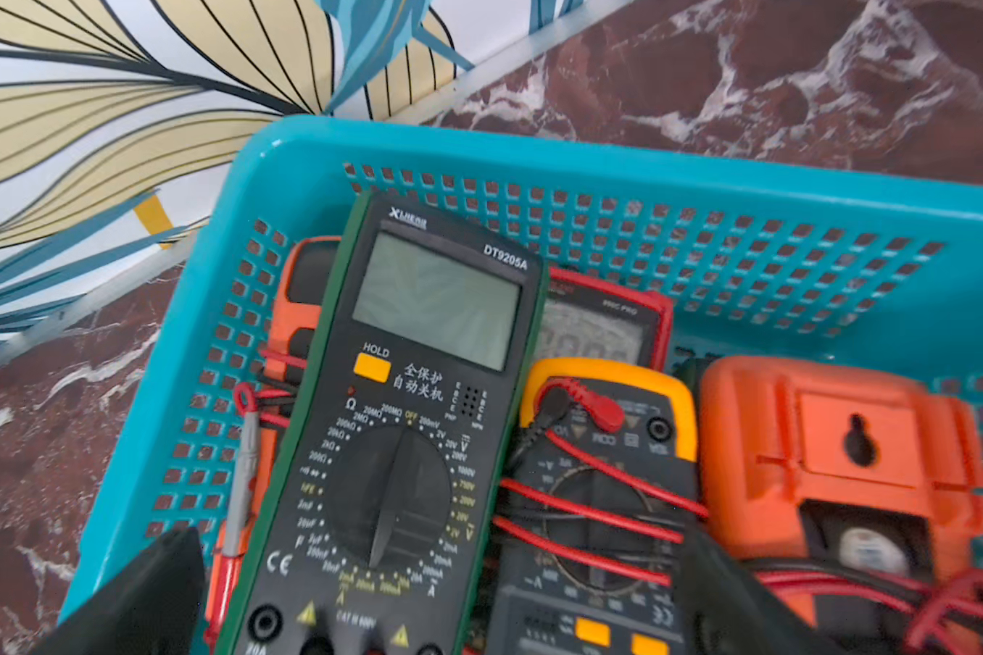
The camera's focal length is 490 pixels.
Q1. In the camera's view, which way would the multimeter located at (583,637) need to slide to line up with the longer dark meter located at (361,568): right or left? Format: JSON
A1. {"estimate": "left"}

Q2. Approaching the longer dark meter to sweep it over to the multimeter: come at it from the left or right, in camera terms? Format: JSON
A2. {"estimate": "left"}

